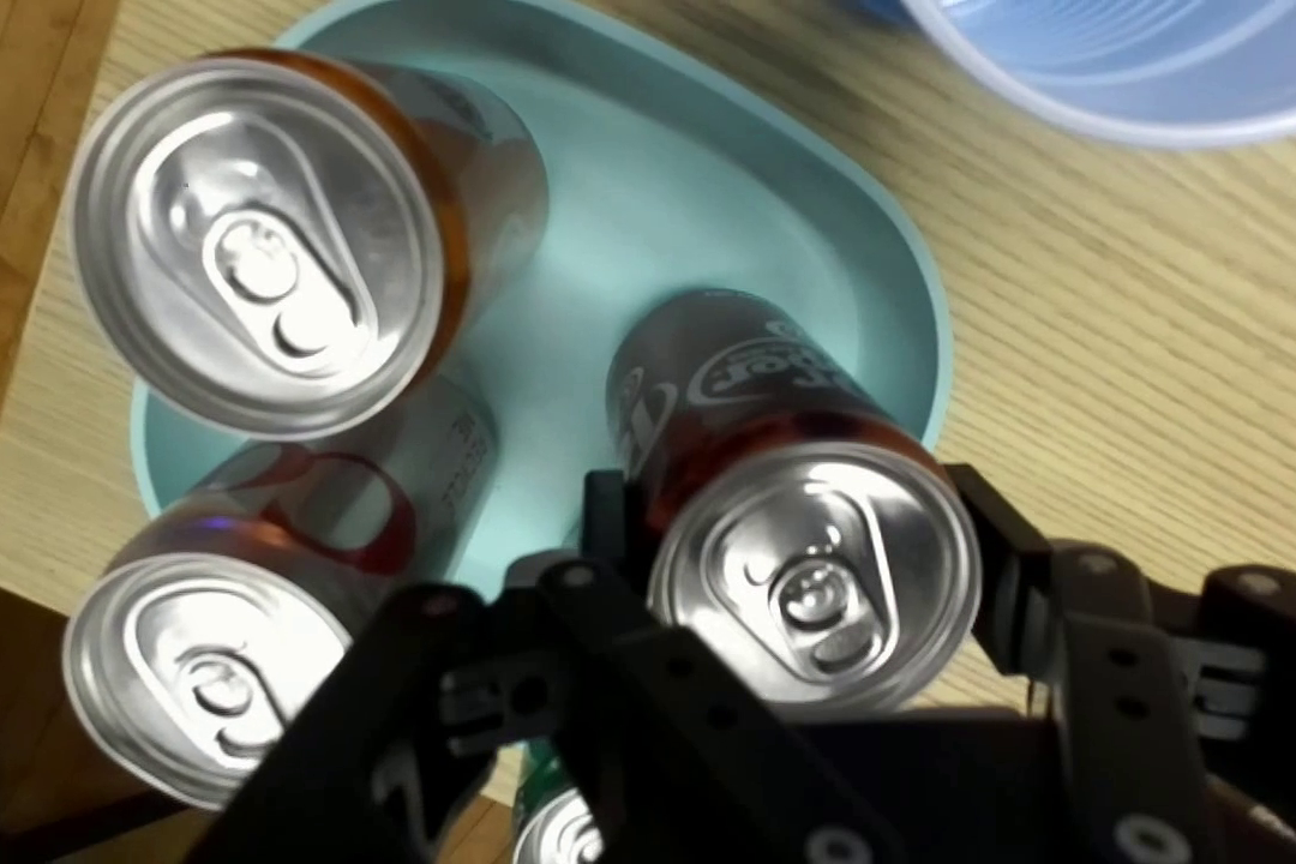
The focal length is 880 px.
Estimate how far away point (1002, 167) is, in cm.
22.1
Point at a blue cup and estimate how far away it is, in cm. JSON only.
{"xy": [1153, 73], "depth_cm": 12.6}
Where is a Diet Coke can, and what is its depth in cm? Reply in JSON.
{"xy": [220, 619], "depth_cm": 14.9}
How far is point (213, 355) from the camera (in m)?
0.13
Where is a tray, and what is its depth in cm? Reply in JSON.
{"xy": [705, 196], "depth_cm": 22.3}
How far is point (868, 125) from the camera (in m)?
0.22
